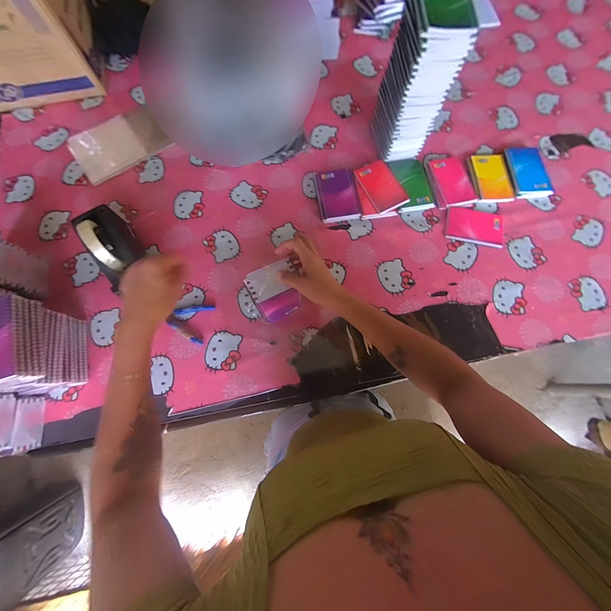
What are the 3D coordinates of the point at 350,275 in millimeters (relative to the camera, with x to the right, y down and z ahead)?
(104, -70, 617)

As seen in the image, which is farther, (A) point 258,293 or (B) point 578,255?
(B) point 578,255

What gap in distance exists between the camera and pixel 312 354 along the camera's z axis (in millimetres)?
570

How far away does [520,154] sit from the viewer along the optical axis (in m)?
0.681

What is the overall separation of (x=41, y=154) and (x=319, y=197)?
0.750 meters

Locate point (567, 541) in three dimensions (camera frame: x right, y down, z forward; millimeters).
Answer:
(167, 151, 172)

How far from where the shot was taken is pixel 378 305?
597 mm

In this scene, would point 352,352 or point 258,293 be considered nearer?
point 258,293

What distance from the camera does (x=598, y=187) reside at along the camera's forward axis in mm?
702

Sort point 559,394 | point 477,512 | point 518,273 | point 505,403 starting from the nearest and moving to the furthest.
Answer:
point 477,512 → point 505,403 → point 518,273 → point 559,394

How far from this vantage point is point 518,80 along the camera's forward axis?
797 millimetres

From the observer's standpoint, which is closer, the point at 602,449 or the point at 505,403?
the point at 505,403

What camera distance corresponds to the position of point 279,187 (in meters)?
0.679

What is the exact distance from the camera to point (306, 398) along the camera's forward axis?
55.2 centimetres

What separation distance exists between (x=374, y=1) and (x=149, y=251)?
0.961 m

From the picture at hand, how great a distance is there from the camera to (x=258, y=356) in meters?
0.566

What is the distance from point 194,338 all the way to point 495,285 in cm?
68.1

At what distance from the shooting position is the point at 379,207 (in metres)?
0.641

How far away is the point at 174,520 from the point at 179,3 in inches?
67.99

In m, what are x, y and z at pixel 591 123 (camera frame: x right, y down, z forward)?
(0.800, -0.510, 0.752)

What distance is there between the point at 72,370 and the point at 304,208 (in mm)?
593

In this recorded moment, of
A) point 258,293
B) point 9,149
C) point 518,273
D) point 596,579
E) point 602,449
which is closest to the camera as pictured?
point 596,579

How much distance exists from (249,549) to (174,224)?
2.134 feet
